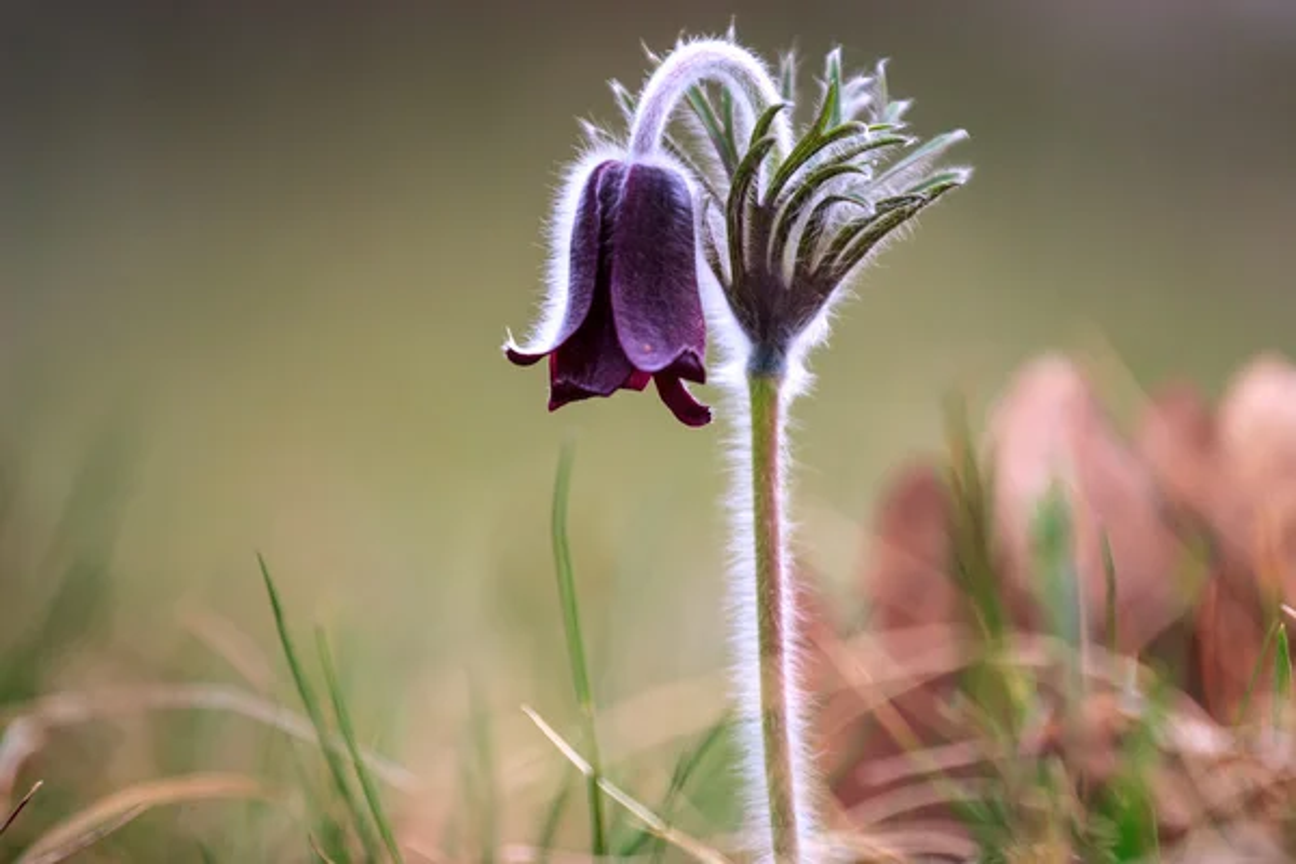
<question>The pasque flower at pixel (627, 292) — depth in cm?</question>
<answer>~28.5 cm</answer>
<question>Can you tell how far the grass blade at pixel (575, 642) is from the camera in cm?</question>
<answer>~30.3 cm</answer>
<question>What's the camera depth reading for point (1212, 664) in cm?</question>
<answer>~34.5 cm</answer>
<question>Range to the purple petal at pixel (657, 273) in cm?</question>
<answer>~28.5 cm</answer>
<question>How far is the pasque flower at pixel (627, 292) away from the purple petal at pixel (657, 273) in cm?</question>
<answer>~0.5 cm</answer>
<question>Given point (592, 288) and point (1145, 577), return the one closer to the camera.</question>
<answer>point (592, 288)</answer>
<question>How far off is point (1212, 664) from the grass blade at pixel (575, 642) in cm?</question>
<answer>~10.9 cm</answer>
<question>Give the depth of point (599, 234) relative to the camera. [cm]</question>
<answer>~29.3 cm</answer>
